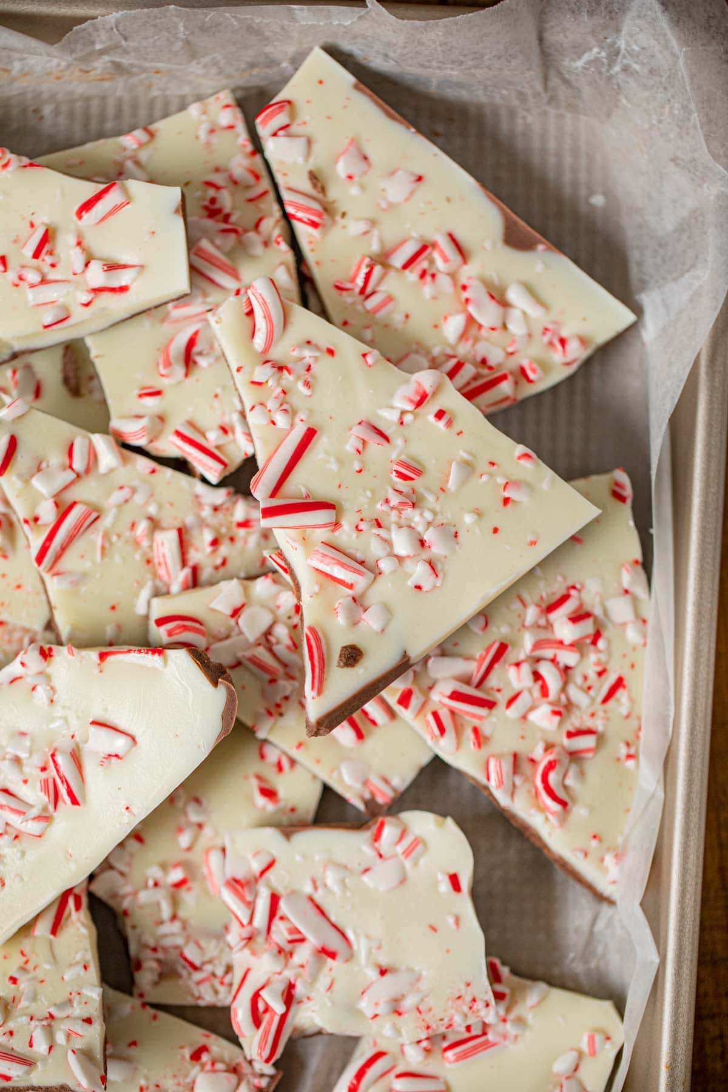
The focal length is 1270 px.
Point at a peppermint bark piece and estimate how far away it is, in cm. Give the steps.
Pixel: (379, 498)
Opposite edges: (264, 278), (448, 633)
Size in the image = √((448 - 264)² + (633 - 278)²) = 400 px
Physical size ≈ 7.6 cm
Depth = focal length · physical size / size in the image = 1270 · 7.6 / 400 = 24.1 cm
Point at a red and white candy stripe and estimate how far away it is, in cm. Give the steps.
Pixel: (282, 462)
Opposite edges: (255, 497), (310, 426)
Size in the image = √((310 - 255)² + (497 - 426)²) = 90 px
Physical size ≈ 1.7 cm
Depth = focal length · physical size / size in the image = 1270 · 1.7 / 90 = 24.0 cm
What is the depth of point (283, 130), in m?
0.255
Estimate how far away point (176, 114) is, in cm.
25.8
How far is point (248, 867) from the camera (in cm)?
24.6
